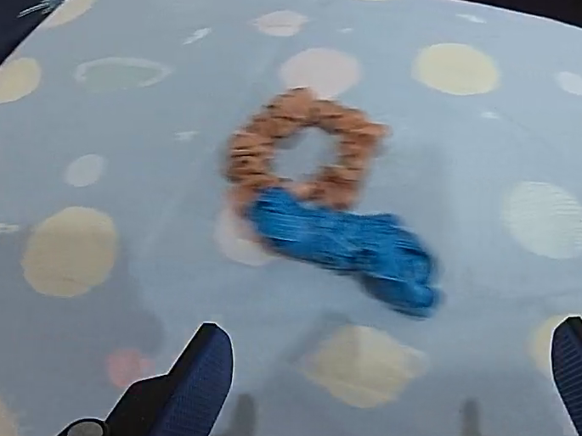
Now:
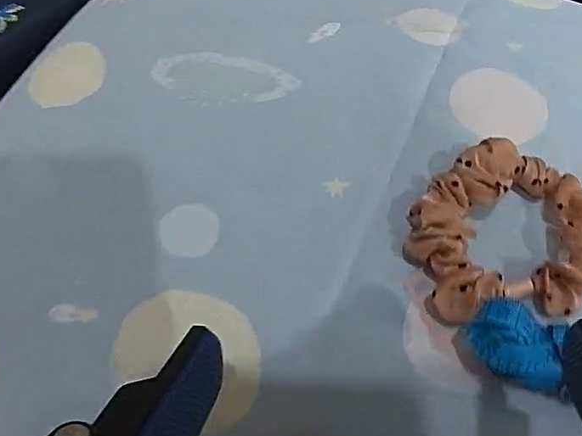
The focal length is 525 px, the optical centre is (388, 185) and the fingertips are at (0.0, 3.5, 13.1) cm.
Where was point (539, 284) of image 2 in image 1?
[314, 184]
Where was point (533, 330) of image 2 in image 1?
[293, 207]
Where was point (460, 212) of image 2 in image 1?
[262, 140]
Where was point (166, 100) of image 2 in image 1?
[80, 91]
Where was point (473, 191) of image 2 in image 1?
[277, 125]
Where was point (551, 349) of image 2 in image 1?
[305, 220]
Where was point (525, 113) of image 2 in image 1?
[340, 75]
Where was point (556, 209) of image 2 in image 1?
[338, 134]
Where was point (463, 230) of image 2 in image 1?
[260, 151]
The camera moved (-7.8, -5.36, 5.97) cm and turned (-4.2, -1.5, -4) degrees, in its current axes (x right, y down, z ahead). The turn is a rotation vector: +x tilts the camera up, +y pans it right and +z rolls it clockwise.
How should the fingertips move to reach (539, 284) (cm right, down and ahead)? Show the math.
Match in image 1: (314, 184)
Lens distortion: small
Without the rotation = (314, 184) rotated by (4.2, 1.5, 4) degrees = (329, 141)
Disparity in x = 329 − 539 = -210 px
Pixels from centre = 329 − 388 = -59 px
Depth = (focal length × move right − pixels from centre × move ahead) ÷ disparity = (525 × (-7.8) − (-59) × 5.97) ÷ (-210) = (-4095 − (-352.23)) ÷ (-210) = -3742.77 ÷ (-210) = 17.8 cm
Right of the camera ≈ 5.4 cm
Down from the camera ≈ 3.5 cm
From the fingertips = (right, down, depth) − fingertips = (5.4, 3.5, 17.8) − (0.0, 3.5, 13.1) = (5.4, 0.0, 4.7) cm
Would the fingertips close on that exact spot? no
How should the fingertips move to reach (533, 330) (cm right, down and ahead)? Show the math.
Match in image 1: (293, 207)
Lens distortion: small
Without the rotation = (293, 207) rotated by (4.2, 1.5, 4) degrees = (307, 162)
Disparity in x = 307 − 533 = -226 px
Pixels from centre = 307 − 388 = -81 px
Depth = (focal length × move right − pixels from centre × move ahead) ÷ disparity = (525 × (-7.8) − (-81) × 5.97) ÷ (-226) = (-4095 − (-483.57)) ÷ (-226) = -3611.43 ÷ (-226) = 16.0 cm
Right of the camera ≈ 4.7 cm
Down from the camera ≈ 4.7 cm
From the fingertips = (right, down, depth) − fingertips = (4.7, 4.7, 16.0) − (0.0, 3.5, 13.1) = (4.7, 1.2, 2.9) cm
Would the fingertips close on that exact spot? no
